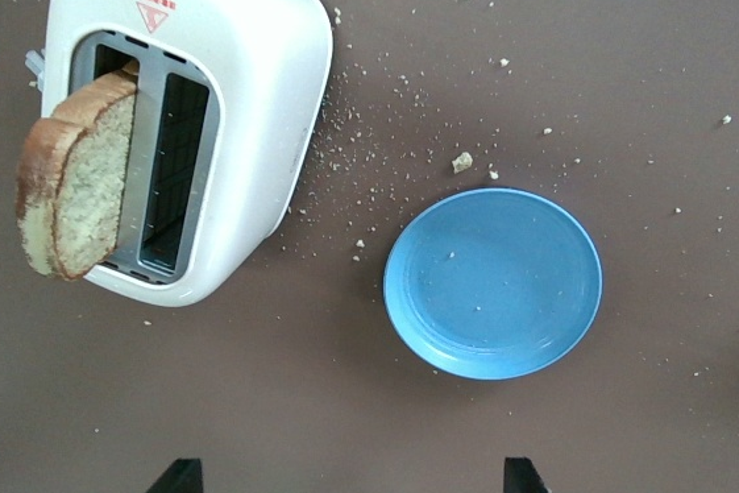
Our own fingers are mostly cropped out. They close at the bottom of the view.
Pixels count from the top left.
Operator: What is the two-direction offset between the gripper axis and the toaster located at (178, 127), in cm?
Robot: Left by 12.5 cm, then up by 14.3 cm
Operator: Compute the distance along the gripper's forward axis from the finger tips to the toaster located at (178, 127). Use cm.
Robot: 17.7 cm
